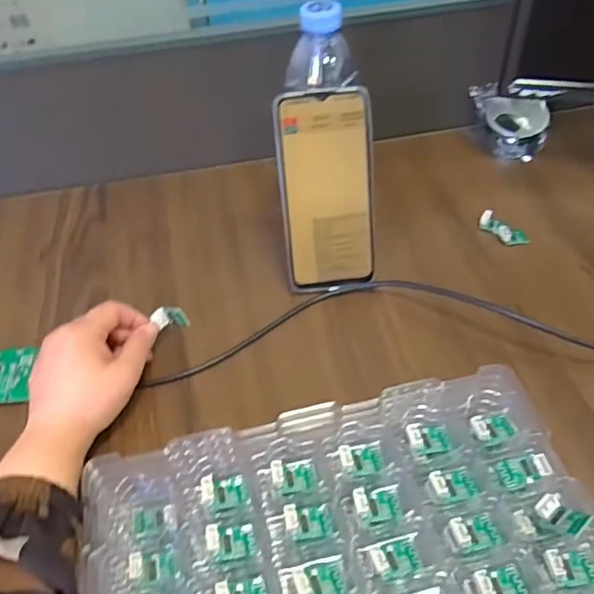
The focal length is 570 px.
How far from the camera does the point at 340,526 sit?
32.6 cm

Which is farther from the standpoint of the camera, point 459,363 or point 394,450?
point 459,363

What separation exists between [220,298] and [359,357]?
0.135 meters

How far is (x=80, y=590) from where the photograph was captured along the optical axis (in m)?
0.300

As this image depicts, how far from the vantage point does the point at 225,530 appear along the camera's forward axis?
32.2 centimetres

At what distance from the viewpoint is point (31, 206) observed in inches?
22.89

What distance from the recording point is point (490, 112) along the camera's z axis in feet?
2.050

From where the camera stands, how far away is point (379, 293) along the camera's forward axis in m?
0.492

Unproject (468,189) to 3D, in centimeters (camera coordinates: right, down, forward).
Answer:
(17.6, -11.0, 57.9)

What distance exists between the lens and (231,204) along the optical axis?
1.914 ft

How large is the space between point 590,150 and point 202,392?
493mm

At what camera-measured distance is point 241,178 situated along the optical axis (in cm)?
61.1

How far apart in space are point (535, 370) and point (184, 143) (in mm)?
507

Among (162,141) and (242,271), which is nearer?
(242,271)

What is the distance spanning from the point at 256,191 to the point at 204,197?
54 millimetres

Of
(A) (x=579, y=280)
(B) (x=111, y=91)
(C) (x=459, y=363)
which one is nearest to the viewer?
(C) (x=459, y=363)

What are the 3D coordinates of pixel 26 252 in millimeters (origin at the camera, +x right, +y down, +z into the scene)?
(-256, -42, 535)

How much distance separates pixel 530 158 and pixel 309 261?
302 mm

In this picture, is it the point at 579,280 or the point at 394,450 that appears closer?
the point at 394,450

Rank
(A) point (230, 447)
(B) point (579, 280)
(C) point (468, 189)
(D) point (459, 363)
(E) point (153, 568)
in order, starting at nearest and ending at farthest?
(E) point (153, 568)
(A) point (230, 447)
(D) point (459, 363)
(B) point (579, 280)
(C) point (468, 189)

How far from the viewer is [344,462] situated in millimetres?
345

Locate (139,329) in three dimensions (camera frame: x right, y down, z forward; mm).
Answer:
(-120, 24, 430)

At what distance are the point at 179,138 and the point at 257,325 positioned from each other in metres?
0.356
